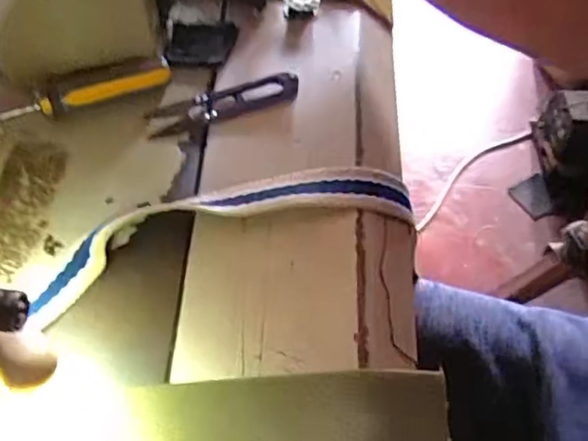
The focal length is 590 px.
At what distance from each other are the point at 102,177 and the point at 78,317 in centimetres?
9.7

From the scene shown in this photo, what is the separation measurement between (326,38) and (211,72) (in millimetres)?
89

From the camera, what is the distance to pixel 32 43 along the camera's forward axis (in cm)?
41.4

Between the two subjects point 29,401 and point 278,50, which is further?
point 278,50

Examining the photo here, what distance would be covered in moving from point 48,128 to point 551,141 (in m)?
1.204

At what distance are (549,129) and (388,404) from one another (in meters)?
1.198

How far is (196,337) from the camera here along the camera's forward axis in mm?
287

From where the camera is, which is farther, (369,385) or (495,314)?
(495,314)

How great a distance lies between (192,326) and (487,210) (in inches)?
44.61

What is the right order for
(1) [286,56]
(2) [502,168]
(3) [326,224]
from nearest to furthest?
(3) [326,224] → (1) [286,56] → (2) [502,168]

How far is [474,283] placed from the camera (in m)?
1.259

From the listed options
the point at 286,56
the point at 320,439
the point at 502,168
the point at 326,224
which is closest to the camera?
the point at 320,439

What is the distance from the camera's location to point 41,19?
400mm

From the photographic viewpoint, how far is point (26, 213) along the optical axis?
1.083ft

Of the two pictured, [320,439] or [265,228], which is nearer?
[320,439]

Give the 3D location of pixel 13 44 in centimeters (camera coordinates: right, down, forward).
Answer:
(-20.2, -12.6, 41.3)

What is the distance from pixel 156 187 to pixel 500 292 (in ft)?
2.377

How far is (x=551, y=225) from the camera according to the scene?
4.362 feet

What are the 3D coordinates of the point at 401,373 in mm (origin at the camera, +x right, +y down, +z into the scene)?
(51, 75, 293)

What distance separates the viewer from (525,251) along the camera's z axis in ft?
4.234

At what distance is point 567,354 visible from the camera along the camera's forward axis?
469mm

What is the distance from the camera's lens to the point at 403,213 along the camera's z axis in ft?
1.207

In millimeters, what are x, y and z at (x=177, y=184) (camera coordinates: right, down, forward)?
(-71, -22, 352)
